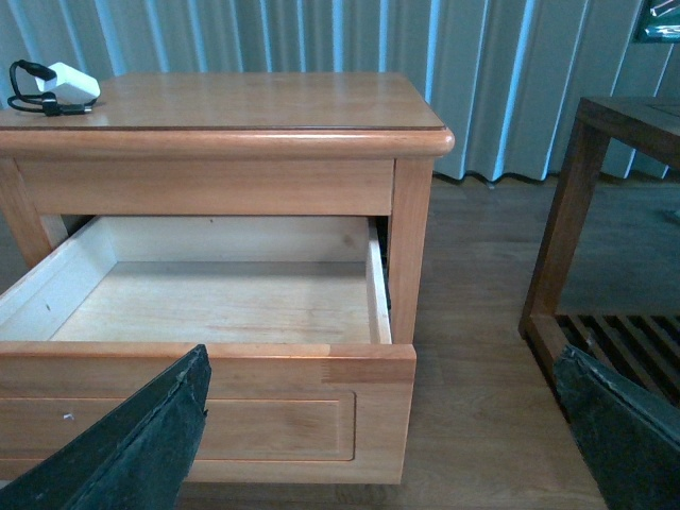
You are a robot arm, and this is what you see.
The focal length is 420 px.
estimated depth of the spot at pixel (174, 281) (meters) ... 0.52
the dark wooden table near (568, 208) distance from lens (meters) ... 0.73
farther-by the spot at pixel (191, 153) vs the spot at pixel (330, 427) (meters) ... 0.09
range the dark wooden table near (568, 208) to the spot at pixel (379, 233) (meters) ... 0.41
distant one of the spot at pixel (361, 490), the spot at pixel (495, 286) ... spot at pixel (495, 286)
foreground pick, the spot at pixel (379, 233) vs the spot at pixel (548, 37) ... spot at pixel (379, 233)
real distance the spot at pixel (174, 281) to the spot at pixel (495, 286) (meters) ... 0.80
